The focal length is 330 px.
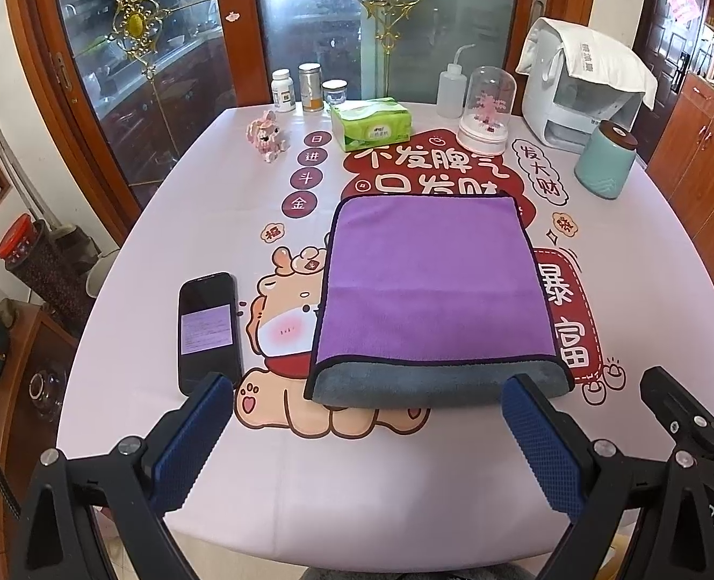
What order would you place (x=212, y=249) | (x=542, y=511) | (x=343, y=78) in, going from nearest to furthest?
1. (x=542, y=511)
2. (x=212, y=249)
3. (x=343, y=78)

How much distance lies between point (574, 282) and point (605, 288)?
6.2 centimetres

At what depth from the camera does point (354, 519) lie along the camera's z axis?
10.31 inches

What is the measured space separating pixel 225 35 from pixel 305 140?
38.2 cm

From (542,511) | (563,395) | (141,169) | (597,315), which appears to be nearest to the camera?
(542,511)

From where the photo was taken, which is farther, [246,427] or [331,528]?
[246,427]

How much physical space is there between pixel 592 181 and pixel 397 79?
0.531 m

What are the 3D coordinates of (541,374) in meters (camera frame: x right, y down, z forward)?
(0.205, 0.095, 0.320)

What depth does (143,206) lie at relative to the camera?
1147mm

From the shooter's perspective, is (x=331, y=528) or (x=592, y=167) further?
(x=592, y=167)

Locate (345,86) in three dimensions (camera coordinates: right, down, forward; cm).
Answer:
(-2.9, -45.8, 64.5)

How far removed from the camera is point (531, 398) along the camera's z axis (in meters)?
0.091

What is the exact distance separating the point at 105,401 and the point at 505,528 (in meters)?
0.491

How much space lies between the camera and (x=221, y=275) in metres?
0.415

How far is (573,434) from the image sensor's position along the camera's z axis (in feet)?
0.232

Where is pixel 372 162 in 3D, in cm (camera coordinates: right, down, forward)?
(2.7, -22.7, 56.3)

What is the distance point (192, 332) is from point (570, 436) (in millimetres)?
396

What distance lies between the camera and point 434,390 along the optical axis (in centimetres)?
31.8

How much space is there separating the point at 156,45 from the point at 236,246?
74.5cm

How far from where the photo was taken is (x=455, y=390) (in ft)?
1.041

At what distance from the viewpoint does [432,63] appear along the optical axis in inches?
26.23

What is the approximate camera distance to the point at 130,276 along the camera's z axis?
434 mm

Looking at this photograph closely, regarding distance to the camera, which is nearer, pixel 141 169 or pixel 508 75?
pixel 508 75
